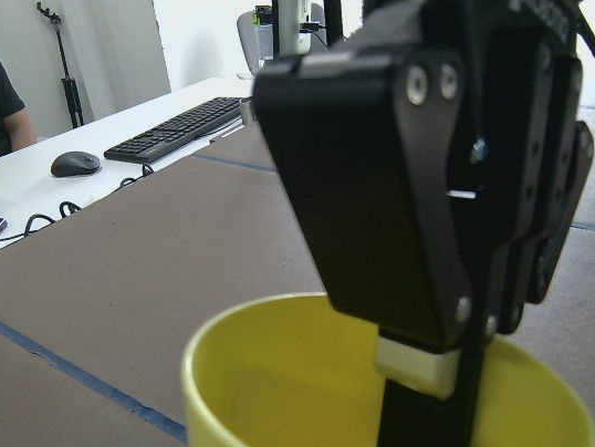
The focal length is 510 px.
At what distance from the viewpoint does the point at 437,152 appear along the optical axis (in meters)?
0.110

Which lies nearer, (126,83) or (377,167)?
(377,167)

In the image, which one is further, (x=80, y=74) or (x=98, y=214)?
(x=80, y=74)

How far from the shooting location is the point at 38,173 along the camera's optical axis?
1.112 metres

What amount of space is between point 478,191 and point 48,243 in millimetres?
584

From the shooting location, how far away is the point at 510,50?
0.127 metres

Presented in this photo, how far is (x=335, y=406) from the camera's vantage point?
0.459 ft

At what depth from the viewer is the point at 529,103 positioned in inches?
5.03

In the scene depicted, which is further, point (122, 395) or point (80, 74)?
point (80, 74)

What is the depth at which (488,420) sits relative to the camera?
0.419ft

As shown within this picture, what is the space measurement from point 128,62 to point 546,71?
2515 mm

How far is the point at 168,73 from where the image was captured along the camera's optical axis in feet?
7.602

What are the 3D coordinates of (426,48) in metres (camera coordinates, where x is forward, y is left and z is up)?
(0.101, -0.025, 0.034)

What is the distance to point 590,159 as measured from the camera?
16.7cm

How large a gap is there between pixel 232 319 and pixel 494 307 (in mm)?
71

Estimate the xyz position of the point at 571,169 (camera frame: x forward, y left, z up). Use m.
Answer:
(0.155, -0.081, 0.016)

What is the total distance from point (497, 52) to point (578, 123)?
0.047 meters

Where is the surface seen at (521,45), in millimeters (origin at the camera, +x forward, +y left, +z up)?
(127, -54, 43)

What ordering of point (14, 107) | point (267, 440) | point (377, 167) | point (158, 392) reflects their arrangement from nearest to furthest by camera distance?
point (377, 167), point (267, 440), point (158, 392), point (14, 107)

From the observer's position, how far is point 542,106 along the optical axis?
0.433 feet

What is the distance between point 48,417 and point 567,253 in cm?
46.4

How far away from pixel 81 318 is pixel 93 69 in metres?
2.287

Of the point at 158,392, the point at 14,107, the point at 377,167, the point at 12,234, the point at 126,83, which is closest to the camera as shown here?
the point at 377,167
